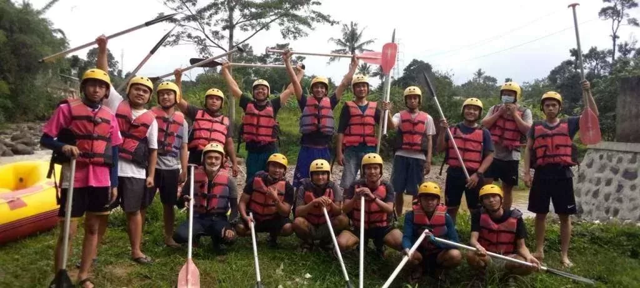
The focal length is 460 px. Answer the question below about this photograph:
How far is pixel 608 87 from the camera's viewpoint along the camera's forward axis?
61.3ft

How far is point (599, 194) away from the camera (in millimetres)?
8125

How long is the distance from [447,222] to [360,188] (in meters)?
0.96

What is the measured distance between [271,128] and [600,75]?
36720 mm

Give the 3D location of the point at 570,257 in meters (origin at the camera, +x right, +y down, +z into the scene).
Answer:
(3.03, 1.36, 5.58)

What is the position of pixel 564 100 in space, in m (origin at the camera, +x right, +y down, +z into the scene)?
(16.12, -2.89, 30.58)

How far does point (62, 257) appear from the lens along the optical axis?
3777 mm

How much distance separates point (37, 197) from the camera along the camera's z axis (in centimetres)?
570

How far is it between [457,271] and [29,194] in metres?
5.14

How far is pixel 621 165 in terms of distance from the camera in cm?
777

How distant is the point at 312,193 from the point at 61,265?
8.06ft

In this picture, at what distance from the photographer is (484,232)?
15.5 feet

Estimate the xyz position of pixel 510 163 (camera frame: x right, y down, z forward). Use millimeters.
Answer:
(2323, 244, 5652)

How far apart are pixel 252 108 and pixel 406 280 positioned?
274 cm

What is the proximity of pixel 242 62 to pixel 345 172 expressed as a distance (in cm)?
1895

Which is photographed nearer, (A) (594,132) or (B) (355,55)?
(A) (594,132)

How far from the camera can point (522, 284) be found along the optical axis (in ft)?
15.2

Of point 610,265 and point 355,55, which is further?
point 355,55

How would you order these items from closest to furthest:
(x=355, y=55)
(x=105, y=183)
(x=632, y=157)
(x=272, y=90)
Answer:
1. (x=105, y=183)
2. (x=355, y=55)
3. (x=632, y=157)
4. (x=272, y=90)

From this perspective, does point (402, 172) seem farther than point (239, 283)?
Yes

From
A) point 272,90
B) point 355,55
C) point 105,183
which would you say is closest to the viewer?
point 105,183

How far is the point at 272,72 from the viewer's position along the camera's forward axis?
28859 mm

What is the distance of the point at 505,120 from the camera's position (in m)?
5.72
